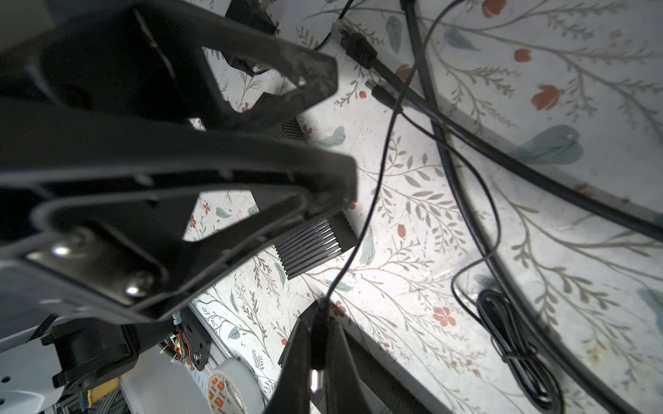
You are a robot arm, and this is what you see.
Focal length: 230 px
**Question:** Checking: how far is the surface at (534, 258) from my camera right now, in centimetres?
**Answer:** Estimated at 13.3 cm.

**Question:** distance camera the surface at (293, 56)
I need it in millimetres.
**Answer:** Depth: 98 mm.

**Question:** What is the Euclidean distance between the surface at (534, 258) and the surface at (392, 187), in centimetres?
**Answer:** Roughly 9.0 cm.

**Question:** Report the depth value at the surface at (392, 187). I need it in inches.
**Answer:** 6.8 in, roughly.

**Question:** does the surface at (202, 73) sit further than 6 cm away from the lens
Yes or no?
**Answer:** Yes

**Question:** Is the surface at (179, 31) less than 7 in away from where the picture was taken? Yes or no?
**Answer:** Yes

